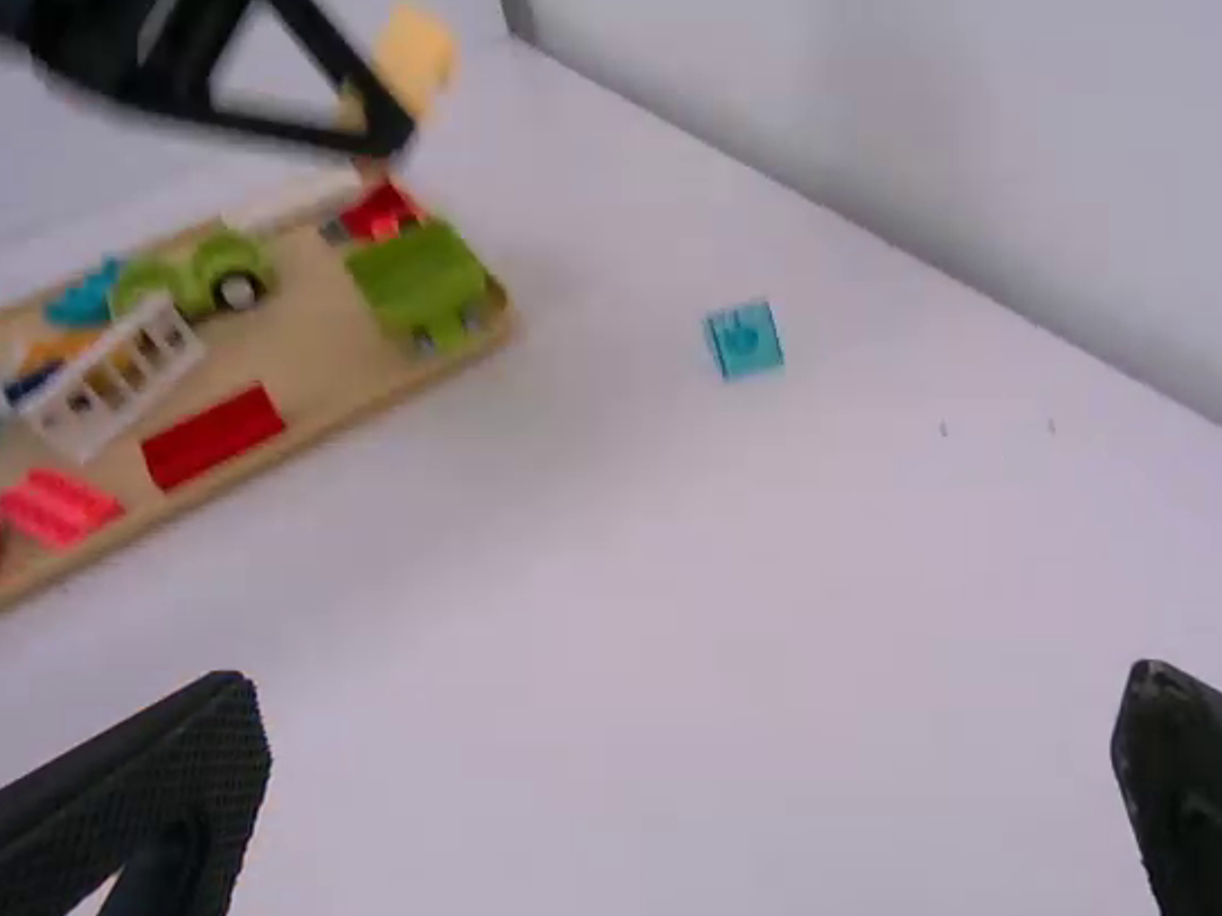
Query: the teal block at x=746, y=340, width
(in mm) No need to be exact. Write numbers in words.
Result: thirty-five millimetres
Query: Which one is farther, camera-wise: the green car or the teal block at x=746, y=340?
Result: the green car
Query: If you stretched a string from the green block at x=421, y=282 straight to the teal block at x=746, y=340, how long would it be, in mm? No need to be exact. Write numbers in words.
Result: one hundred eighty-one millimetres
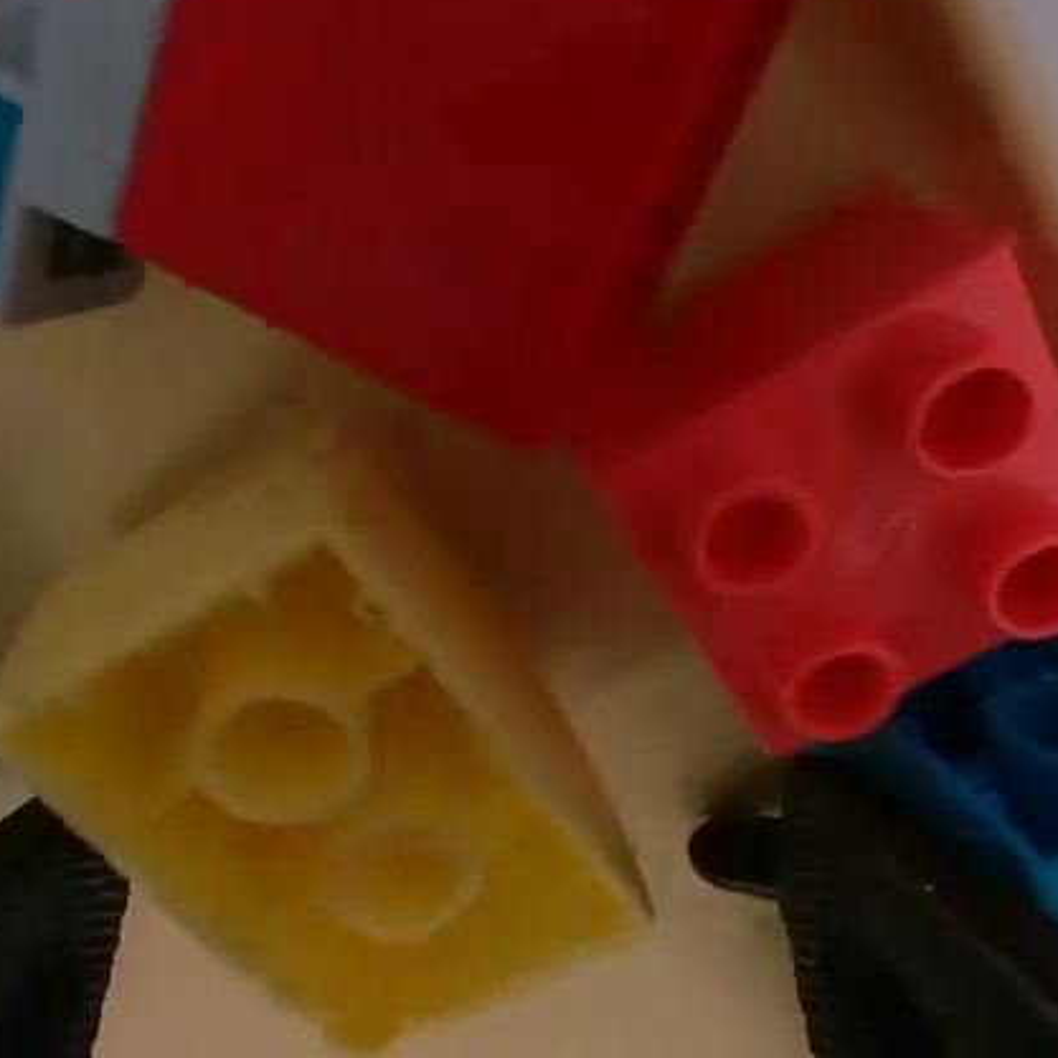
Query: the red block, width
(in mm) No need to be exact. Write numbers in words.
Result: thirty-two millimetres
